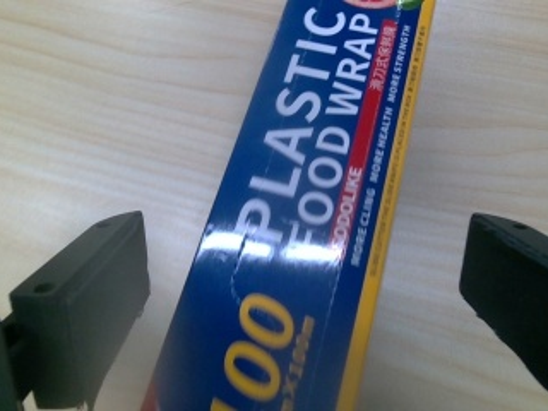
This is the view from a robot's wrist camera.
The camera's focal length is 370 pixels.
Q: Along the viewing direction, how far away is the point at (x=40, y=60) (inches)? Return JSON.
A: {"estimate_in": 7.4}
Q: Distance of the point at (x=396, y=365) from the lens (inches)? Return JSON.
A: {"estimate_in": 5.6}
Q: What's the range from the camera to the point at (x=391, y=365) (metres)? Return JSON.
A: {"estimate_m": 0.143}
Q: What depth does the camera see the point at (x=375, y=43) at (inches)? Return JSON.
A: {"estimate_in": 4.6}
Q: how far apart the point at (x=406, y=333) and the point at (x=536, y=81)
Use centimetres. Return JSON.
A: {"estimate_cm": 13.9}
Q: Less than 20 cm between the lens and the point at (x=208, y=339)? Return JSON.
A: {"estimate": true}
